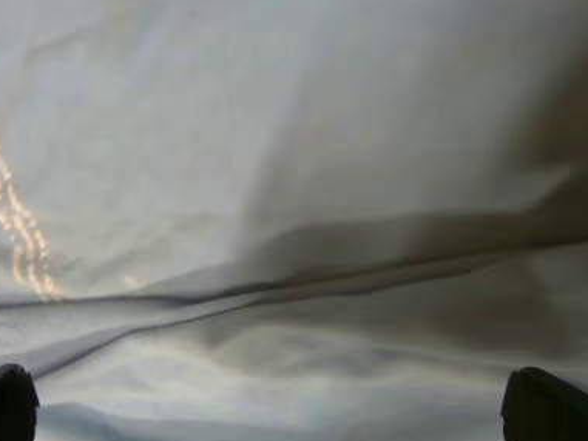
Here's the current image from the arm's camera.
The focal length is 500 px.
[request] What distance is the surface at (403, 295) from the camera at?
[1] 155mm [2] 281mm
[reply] 1
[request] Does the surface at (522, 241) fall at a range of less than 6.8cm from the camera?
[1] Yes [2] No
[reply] 2
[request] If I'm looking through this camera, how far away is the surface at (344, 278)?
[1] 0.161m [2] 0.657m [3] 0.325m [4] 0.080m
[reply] 1
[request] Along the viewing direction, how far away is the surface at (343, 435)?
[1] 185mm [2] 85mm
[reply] 1
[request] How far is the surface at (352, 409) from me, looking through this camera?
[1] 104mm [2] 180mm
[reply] 2
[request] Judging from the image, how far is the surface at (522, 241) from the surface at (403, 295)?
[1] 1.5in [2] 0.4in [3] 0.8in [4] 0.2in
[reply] 1
